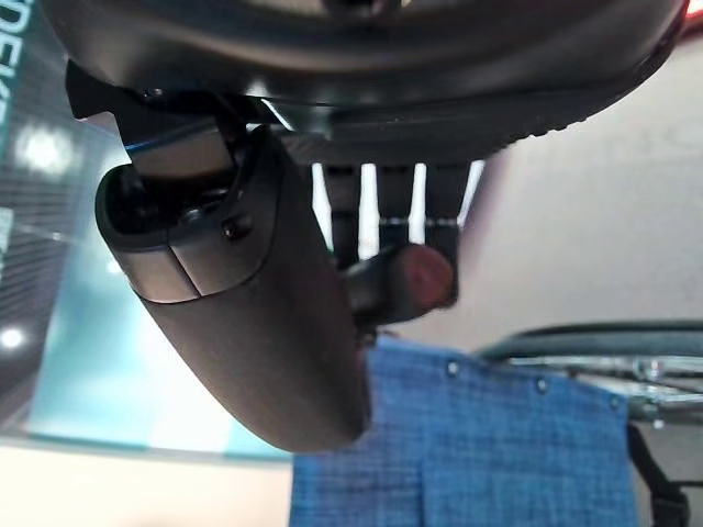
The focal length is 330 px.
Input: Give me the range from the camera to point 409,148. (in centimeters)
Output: 7.4 centimetres
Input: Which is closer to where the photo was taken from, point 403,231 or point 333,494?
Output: point 403,231
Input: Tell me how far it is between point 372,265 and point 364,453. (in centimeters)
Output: 19.9 centimetres
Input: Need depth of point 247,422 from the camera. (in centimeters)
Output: 8.6 centimetres
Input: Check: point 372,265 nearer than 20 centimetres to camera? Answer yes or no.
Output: yes
